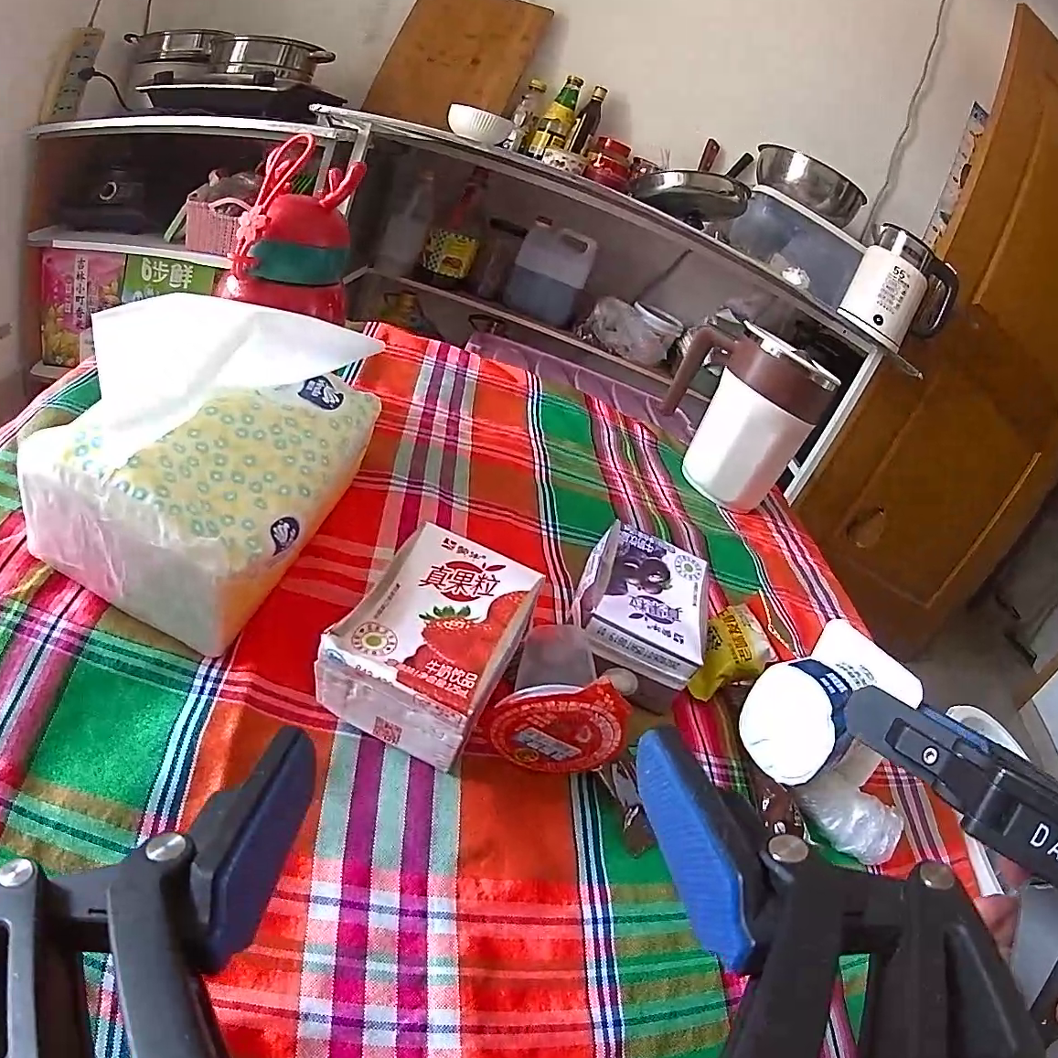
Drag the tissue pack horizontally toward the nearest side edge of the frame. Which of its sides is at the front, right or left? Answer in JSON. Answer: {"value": "left"}
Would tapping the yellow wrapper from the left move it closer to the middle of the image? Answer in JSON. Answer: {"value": "no"}
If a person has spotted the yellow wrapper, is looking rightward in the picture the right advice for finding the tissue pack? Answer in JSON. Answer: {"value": "no"}
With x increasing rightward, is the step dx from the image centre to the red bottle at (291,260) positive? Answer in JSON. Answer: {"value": "no"}
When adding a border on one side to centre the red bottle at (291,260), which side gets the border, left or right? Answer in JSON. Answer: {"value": "left"}
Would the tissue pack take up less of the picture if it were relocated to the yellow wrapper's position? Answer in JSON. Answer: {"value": "yes"}
